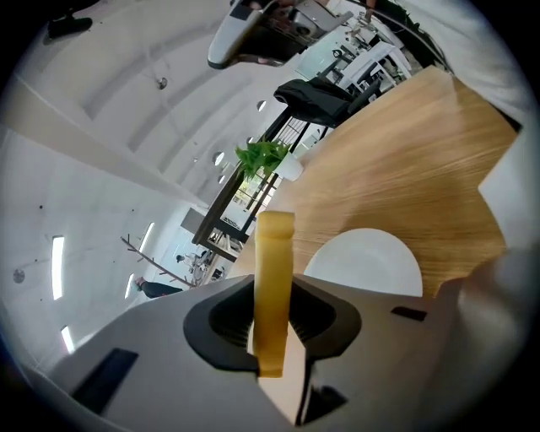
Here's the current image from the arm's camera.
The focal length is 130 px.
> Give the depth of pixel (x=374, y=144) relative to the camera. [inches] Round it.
8 in
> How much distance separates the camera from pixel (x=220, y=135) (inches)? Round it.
218 in
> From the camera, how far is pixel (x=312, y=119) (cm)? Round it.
81 cm
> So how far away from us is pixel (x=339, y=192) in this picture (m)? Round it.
0.25 m
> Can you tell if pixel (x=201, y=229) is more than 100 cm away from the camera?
No
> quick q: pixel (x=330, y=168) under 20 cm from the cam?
No
